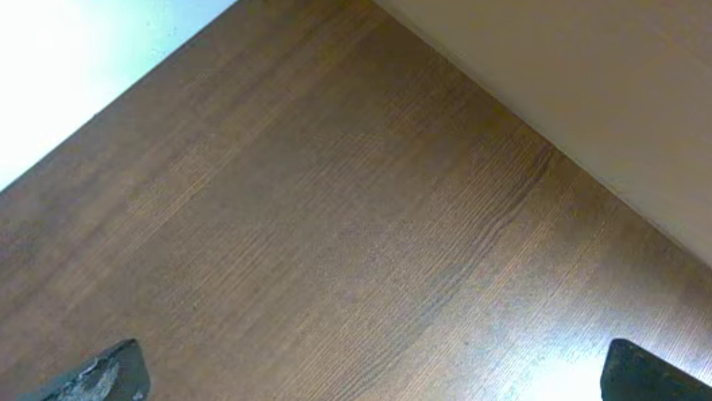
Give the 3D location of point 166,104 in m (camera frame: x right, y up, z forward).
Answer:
(-0.213, 0.108, 0.505)

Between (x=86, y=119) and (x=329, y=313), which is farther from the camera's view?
(x=86, y=119)

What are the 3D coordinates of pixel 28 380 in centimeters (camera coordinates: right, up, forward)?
(-30.5, -16.8, 42.2)

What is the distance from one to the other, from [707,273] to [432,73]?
0.38 meters

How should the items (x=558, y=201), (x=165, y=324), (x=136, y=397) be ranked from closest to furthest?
(x=136, y=397)
(x=165, y=324)
(x=558, y=201)

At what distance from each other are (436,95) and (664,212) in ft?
0.92

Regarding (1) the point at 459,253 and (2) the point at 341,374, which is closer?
(2) the point at 341,374

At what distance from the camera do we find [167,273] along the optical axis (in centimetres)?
45.2

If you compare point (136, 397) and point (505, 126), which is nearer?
point (136, 397)

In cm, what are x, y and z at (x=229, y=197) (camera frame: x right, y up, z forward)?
(-13.3, 0.3, 47.5)

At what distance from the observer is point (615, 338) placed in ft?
1.44

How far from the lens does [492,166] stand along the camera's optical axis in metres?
0.49

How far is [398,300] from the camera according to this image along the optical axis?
1.467 feet

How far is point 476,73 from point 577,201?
18.8cm

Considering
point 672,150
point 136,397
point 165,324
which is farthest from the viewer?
point 165,324

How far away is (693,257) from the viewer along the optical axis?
0.46 metres

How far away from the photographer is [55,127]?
470 millimetres

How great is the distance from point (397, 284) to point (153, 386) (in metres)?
0.37

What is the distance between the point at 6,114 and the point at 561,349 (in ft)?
1.90

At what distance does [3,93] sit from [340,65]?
1.067 feet

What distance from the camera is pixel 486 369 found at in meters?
0.43

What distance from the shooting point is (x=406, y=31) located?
1.771ft

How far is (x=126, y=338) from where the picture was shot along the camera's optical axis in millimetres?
433
